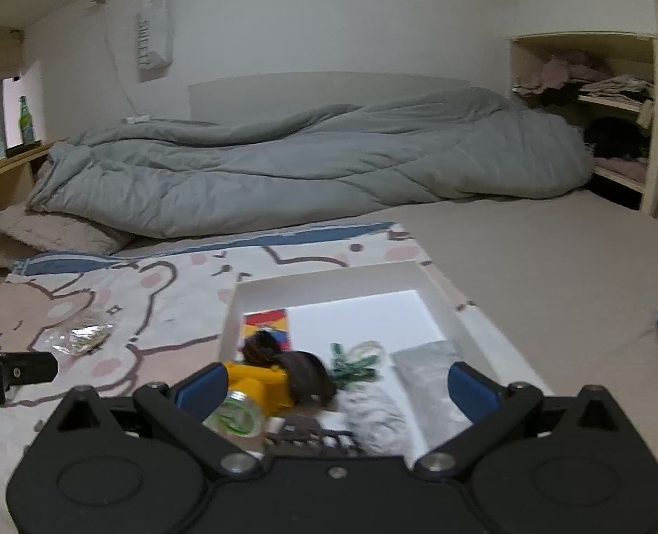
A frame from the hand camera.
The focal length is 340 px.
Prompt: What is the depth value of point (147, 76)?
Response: 1049 millimetres

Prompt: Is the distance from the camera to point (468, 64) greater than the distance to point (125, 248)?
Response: yes

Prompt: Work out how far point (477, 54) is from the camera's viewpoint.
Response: 1190 millimetres

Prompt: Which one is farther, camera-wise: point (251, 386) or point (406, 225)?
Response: point (406, 225)

